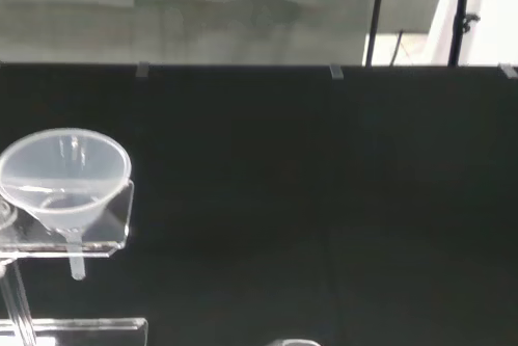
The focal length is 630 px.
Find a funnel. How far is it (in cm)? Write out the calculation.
Pixel: (59, 174)
Opposite edges: (37, 219), (121, 146)
Size in pixels = √((121 - 37)² + (219 - 146)²) = 111 px
True size ≈ 7.8 cm
Distance = focal length × true size / size in pixels = 630 × 7.8 / 111 = 44.3 cm
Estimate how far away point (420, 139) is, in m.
0.870
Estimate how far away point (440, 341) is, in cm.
61.0
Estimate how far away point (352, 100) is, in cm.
94.5
